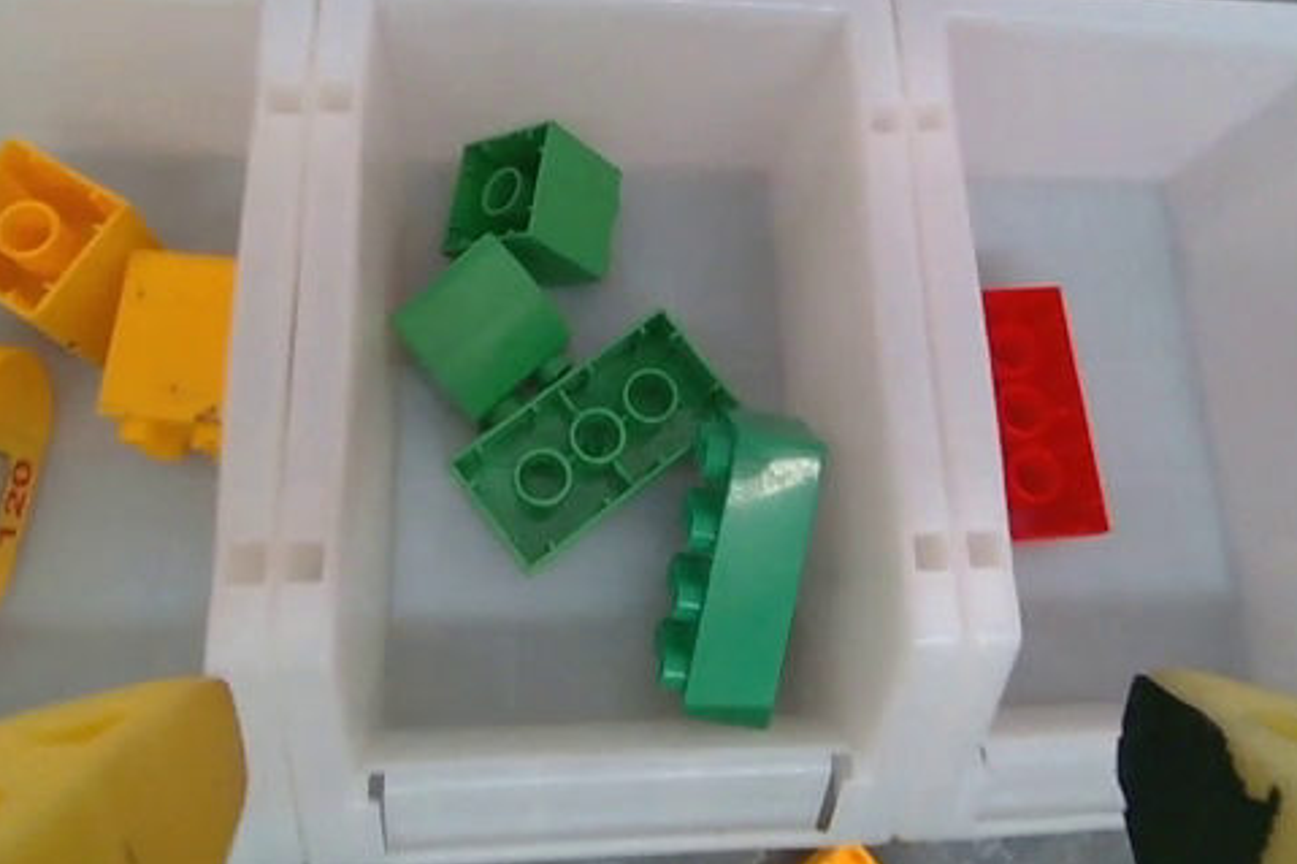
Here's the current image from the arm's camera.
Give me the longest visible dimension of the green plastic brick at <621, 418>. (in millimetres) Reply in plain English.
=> Along its longest axis, the green plastic brick at <621, 418> measures 62 mm.
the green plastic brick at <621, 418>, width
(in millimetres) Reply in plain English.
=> The breadth of the green plastic brick at <621, 418> is about 32 mm.
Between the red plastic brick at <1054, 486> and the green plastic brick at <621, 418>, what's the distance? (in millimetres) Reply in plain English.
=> Taking depth into account, the red plastic brick at <1054, 486> and the green plastic brick at <621, 418> are 106 mm apart.
